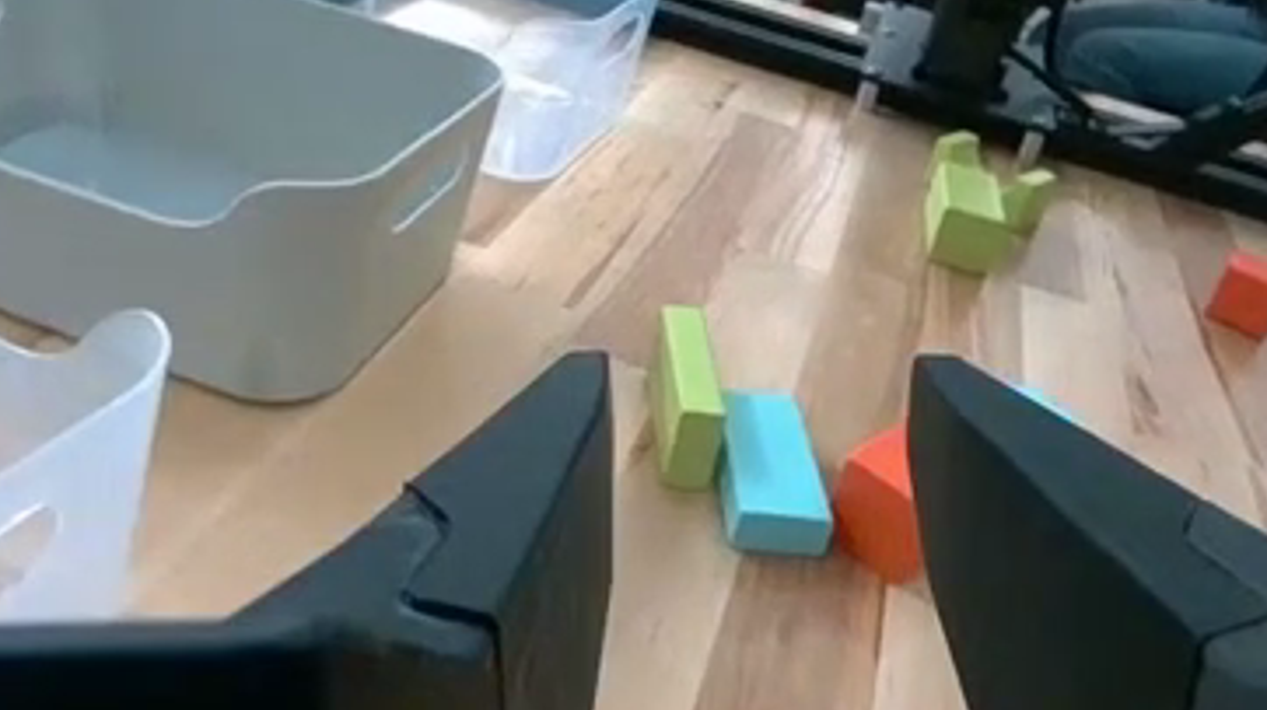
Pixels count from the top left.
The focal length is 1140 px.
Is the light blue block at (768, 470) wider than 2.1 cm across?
Yes.
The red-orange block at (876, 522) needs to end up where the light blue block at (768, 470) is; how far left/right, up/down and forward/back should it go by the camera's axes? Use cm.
left 3.1, then up 1.3, then forward 1.2
